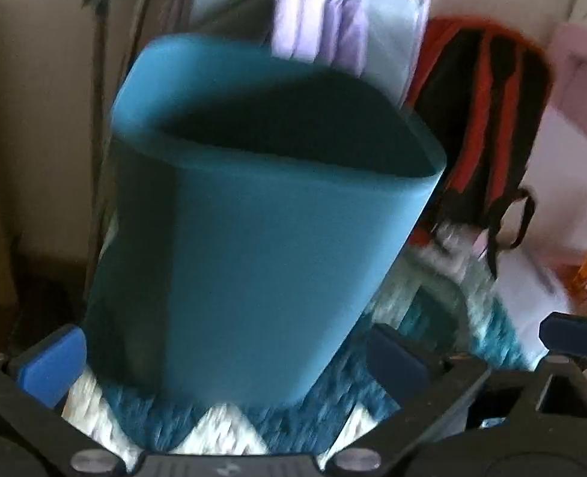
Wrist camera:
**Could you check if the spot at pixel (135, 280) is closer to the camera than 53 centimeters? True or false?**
True.

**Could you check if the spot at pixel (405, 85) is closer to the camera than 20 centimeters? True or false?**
False.

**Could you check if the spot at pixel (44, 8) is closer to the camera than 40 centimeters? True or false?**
False.

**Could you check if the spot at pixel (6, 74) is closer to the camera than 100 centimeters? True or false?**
True.

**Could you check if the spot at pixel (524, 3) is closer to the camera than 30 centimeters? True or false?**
False.

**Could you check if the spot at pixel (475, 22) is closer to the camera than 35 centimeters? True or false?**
False.

